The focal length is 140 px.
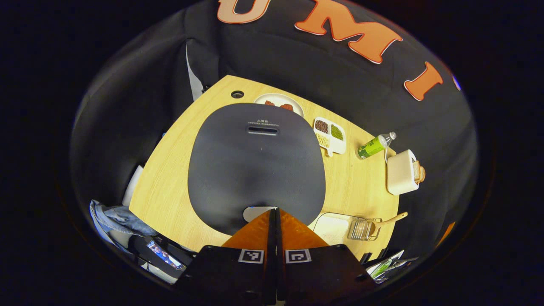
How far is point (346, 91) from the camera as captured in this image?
45.9 centimetres

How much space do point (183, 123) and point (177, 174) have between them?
224 millimetres

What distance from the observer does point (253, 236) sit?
8.9 cm

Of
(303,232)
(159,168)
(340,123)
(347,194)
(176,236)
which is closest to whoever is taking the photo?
(303,232)

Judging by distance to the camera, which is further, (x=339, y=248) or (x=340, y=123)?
(x=340, y=123)

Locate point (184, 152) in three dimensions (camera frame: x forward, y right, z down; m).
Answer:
(0.391, -0.294, -0.004)

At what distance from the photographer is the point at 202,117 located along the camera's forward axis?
46.2 cm

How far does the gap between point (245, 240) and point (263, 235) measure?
0.016 meters

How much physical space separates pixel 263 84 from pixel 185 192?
64.6 centimetres

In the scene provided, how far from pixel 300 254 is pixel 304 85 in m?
0.657

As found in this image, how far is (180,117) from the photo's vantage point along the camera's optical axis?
0.443m

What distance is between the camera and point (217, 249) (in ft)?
0.207

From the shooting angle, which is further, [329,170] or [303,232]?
[329,170]

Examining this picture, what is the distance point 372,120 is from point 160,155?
2.926ft

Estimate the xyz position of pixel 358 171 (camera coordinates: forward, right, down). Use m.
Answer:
(0.500, 0.379, 0.087)

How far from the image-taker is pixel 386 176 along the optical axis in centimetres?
56.2

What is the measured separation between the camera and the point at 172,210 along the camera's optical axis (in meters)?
0.294

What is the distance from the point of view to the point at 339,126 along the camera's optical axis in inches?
21.84

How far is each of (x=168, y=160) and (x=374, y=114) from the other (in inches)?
33.37

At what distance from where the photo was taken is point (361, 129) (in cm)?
62.3

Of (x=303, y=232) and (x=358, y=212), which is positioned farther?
(x=358, y=212)

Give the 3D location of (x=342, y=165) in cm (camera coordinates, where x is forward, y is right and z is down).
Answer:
(48.0, 27.8, 5.0)

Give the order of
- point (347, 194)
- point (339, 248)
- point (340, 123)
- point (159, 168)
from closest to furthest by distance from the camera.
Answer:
point (339, 248), point (159, 168), point (347, 194), point (340, 123)
